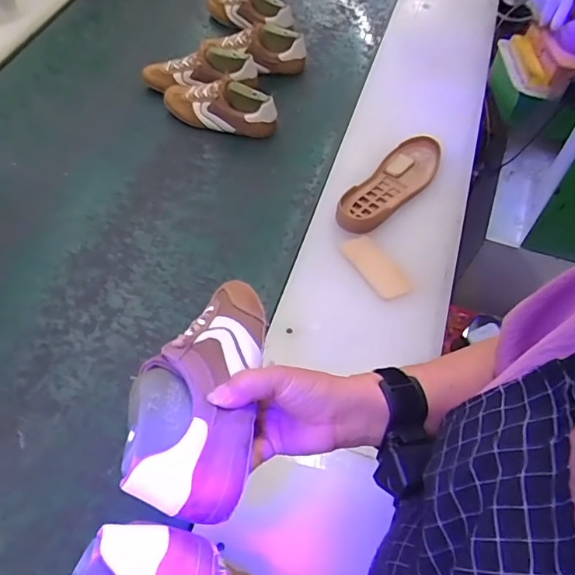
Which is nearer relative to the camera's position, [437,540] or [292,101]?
[437,540]

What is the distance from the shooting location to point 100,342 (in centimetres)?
76.4

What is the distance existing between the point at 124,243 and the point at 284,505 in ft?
1.786

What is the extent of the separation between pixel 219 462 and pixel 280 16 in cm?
117.7

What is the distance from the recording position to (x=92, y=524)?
61.8 centimetres

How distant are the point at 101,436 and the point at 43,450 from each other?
3.01 inches

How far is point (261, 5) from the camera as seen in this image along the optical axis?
1.189m

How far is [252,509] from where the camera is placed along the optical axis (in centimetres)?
57.4

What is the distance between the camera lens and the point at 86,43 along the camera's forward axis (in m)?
1.290

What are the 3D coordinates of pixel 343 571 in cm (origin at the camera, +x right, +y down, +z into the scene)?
(6.6, 33.3, 56.1)

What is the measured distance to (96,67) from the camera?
1.242m

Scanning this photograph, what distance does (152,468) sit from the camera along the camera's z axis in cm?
32.0

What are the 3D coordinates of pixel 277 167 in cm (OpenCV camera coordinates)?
(-2.0, -24.2, 96.2)

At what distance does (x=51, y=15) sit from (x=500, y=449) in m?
1.530

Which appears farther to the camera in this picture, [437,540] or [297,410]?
[297,410]

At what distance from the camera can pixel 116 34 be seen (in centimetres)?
132.2

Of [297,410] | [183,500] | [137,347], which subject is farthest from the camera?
[137,347]

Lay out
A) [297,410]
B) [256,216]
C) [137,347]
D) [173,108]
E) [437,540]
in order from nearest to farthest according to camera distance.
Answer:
1. [437,540]
2. [297,410]
3. [137,347]
4. [256,216]
5. [173,108]

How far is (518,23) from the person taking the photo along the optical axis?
44.94 inches

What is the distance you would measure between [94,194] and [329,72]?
610 mm

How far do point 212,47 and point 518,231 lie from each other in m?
0.780

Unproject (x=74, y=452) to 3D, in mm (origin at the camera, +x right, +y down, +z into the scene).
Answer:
(-290, 225, 651)

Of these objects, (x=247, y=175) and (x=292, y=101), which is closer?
(x=247, y=175)
